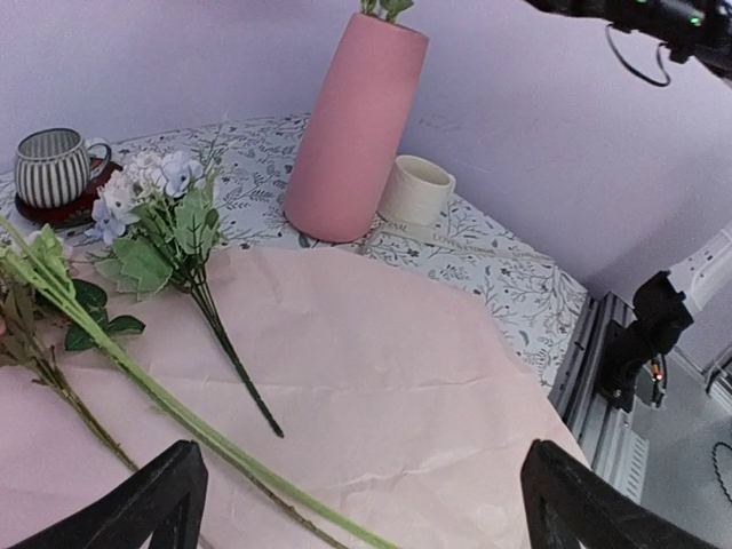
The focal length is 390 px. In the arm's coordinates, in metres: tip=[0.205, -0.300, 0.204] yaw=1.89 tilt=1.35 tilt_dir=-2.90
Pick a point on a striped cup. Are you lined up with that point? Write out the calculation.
Striped cup: pixel (54, 172)
Spot straight below the gripper: below the image
Error right in the image ≈ -0.315 m
Error up in the image ≈ 0.279 m
Image right, in the arm's axes = (cos(yaw), sin(yaw)) = (cos(1.89), sin(1.89)) = (-0.314, 0.949)
Image up, in the arm's axes = (-sin(yaw), cos(yaw)) = (-0.949, -0.314)
Move = error right × image right + error up × image up = -0.315 × (-0.314, 0.949) + 0.279 × (-0.949, -0.314) = (-0.166, -0.387) m
Target = tip + move = (0.205, -0.300) + (-0.166, -0.387) = (0.039, -0.687) m
Distance to move = √((-0.166)² + (-0.387)²) = 0.421 m
Lined up (within 0.02 m)? 0.421 ≥ 0.02, so no
